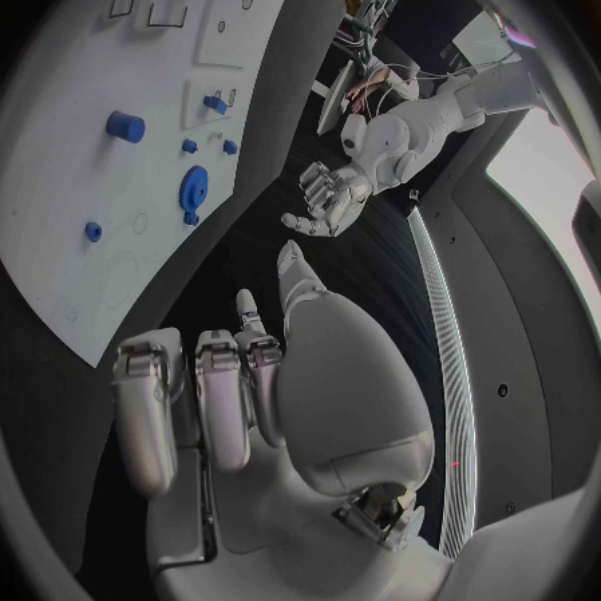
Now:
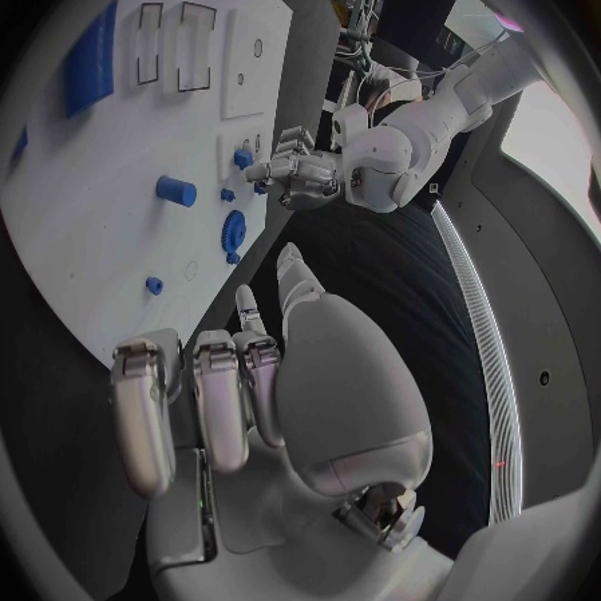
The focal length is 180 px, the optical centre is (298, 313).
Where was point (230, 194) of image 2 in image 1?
[193, 146]
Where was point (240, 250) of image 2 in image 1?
[200, 211]
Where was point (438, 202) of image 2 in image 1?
[416, 209]
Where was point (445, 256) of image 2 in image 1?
[416, 260]
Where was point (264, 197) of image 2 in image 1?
[234, 159]
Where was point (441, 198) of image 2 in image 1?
[419, 205]
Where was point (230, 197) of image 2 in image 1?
[193, 149]
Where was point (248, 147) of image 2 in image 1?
[219, 100]
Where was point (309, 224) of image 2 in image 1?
[284, 203]
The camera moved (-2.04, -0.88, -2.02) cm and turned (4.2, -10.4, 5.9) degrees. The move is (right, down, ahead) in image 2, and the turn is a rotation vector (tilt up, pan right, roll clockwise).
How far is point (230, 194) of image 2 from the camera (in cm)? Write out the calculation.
Match in image 1: (193, 146)
Lens distortion: too large to triangulate
Depth by eye: about 21.2 cm
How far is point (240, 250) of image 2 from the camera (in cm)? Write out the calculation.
Match in image 1: (200, 211)
Lens distortion: too large to triangulate
Depth by eye: about 33.2 cm
